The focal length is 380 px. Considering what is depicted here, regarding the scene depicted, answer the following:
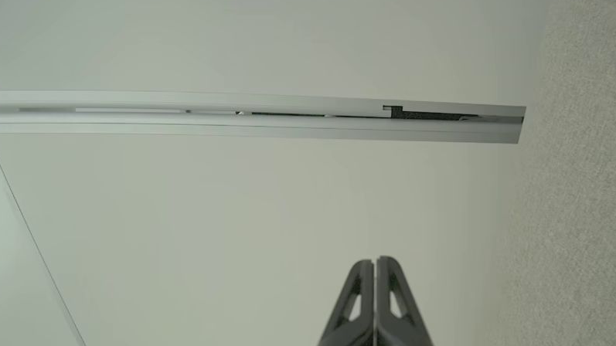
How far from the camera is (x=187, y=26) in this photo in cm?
69.4

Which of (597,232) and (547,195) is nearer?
(597,232)

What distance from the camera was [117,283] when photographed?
87.4 cm

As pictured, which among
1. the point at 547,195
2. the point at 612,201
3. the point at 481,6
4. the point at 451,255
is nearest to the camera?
the point at 612,201

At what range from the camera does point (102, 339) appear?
0.934 metres

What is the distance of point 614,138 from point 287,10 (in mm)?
557

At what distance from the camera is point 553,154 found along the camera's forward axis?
0.269m

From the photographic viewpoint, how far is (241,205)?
2.543ft

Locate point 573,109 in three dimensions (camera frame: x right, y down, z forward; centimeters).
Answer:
(18.2, -4.6, 24.7)

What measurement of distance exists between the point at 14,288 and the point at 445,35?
1031mm

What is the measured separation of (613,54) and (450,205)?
519 millimetres

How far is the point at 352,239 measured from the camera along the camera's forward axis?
0.758m

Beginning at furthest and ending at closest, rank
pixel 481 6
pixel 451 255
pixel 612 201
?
pixel 451 255 → pixel 481 6 → pixel 612 201

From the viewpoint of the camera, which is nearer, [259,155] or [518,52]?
[518,52]

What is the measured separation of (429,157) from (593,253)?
49.8cm

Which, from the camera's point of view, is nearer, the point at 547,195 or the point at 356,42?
the point at 547,195

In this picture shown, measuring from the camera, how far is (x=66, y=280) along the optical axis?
89.0cm

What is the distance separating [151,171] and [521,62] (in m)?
0.686

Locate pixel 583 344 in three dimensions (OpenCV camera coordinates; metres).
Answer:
(0.164, 0.101, 0.192)

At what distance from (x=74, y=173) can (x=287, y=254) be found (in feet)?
1.392

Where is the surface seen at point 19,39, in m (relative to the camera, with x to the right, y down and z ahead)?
(-0.476, -0.218, 0.745)

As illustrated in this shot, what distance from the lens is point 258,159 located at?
742 millimetres

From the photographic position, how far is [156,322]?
0.897 m
